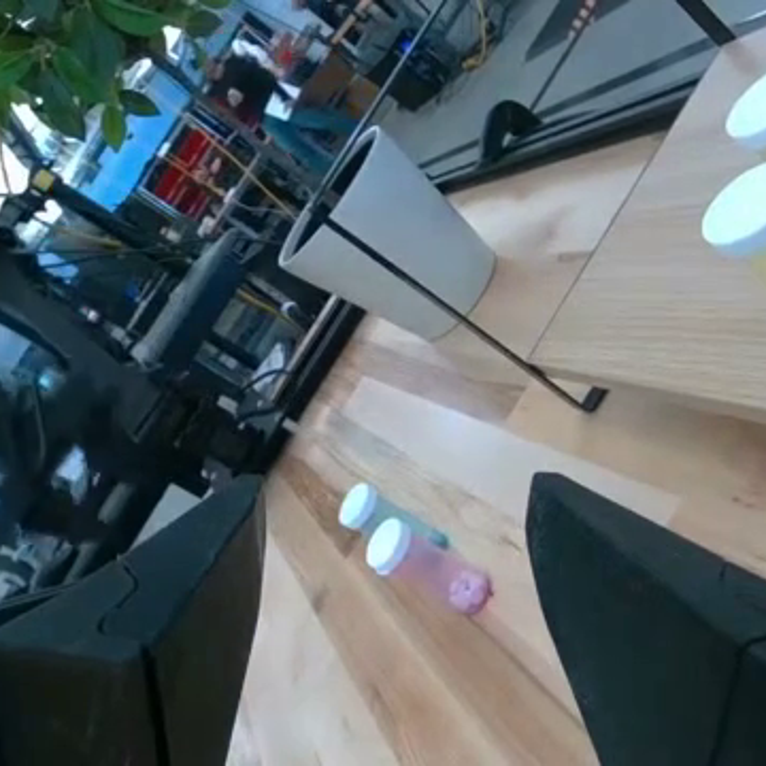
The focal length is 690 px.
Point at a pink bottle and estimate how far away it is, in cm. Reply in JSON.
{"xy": [407, 556], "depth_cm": 33.3}
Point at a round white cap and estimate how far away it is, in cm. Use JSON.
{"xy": [758, 211], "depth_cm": 17.9}
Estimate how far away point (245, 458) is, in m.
0.782
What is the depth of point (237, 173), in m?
3.592
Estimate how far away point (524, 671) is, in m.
0.304
